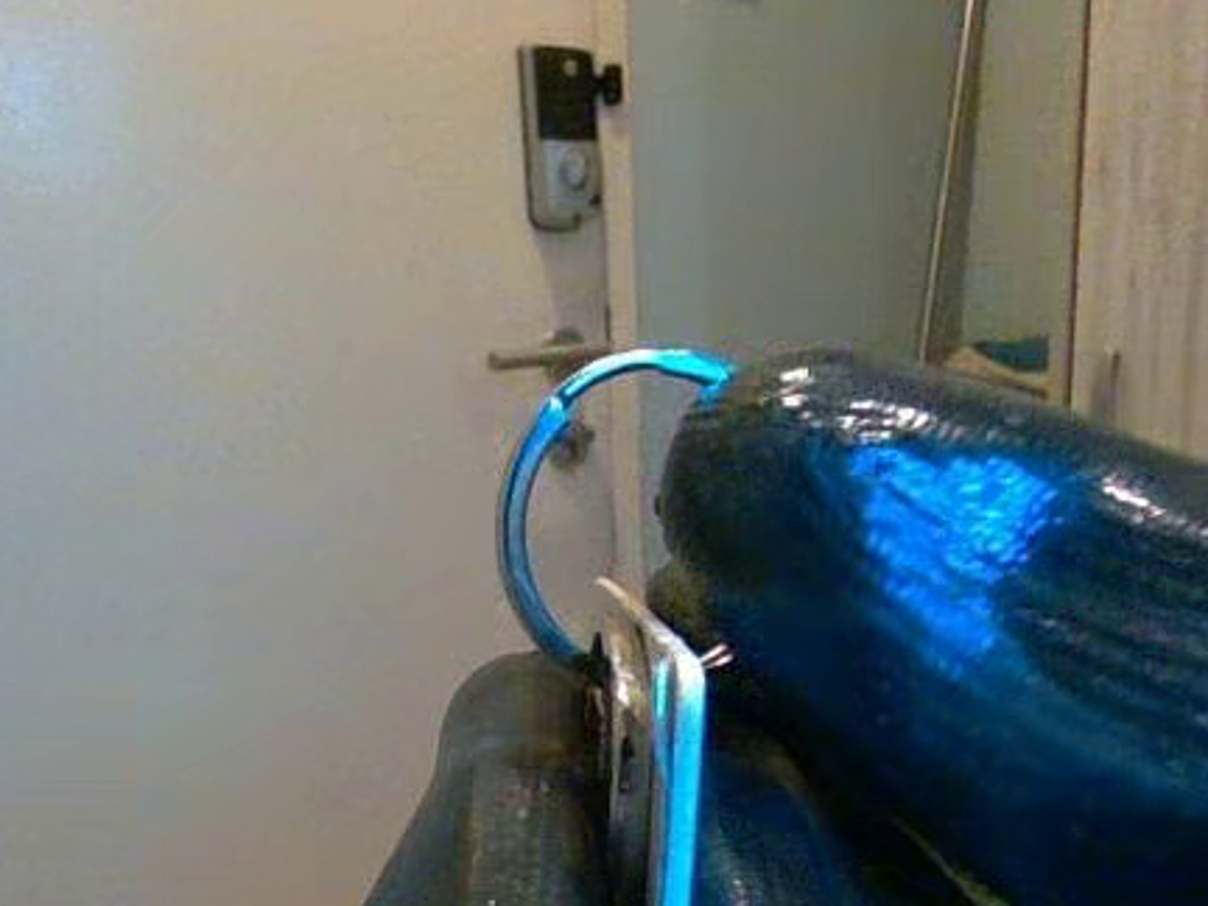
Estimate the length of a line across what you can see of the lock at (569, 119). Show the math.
Actual size ≈ 14.0 cm
Edge pixels: (569, 48), (569, 230)
Apparent size = 230 − 48 = 182 px
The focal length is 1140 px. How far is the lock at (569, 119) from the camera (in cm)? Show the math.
Distance = focal length × actual size / apparent size = 1140 × 14.0 / 182 = 87.7 cm
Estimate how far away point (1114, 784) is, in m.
0.062
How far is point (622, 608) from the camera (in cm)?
8.1
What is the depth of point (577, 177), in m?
0.917
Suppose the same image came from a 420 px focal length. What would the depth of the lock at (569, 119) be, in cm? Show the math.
Distance = focal length × actual size / apparent size = 420 × 14.0 / 182 = 32.3 cm
